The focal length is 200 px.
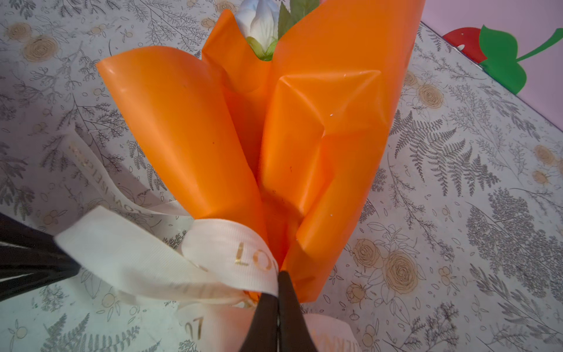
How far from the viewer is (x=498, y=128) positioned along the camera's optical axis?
0.29 meters

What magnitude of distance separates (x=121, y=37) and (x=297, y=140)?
30.9 cm

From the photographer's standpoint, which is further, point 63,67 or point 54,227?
point 63,67

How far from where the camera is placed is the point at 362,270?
21.0 cm

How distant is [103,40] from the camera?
26.1 cm

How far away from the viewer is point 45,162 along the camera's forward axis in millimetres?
208

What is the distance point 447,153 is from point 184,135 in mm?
321

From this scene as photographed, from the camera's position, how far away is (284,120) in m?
0.11

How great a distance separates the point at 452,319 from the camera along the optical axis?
0.20m

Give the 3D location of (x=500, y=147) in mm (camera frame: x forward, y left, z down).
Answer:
(278, -313, -31)

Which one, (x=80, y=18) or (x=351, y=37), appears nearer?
(x=351, y=37)

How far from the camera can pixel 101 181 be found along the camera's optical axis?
0.21 metres

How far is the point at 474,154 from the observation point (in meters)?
0.27

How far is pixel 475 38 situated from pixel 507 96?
0.10 metres

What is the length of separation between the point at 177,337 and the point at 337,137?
0.689 ft

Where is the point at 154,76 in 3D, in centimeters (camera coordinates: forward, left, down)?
(10.2, 6.3, -4.6)

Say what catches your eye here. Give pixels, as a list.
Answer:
- cream ribbon (225, 243)
